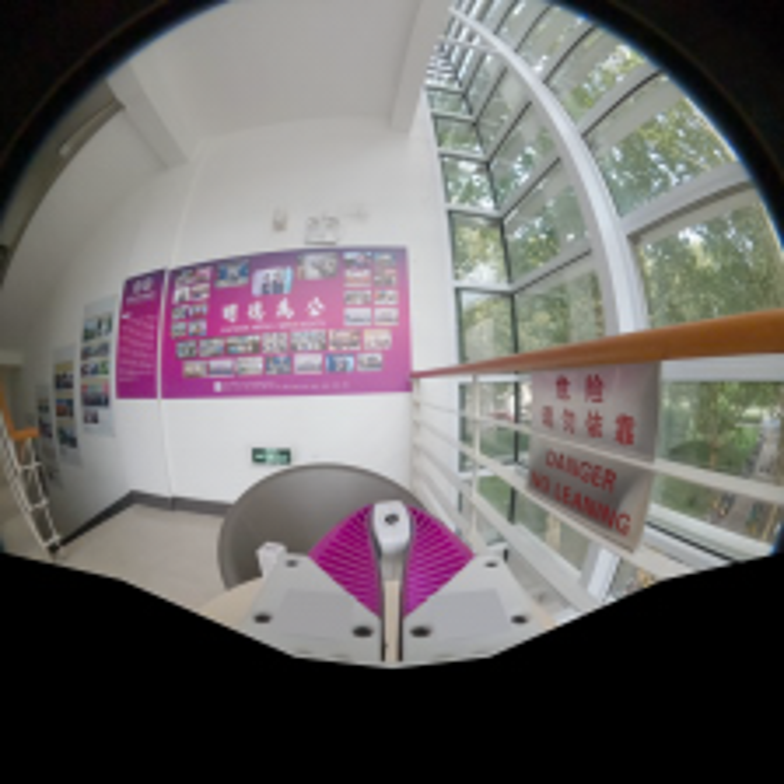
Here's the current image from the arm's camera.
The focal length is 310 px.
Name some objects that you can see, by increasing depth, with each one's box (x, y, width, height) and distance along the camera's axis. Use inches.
- gray round chair: [217, 462, 207, 126], 42.7 in
- purple display board: [161, 248, 249, 151], 88.2 in
- green exit sign: [252, 448, 38, 18], 90.5 in

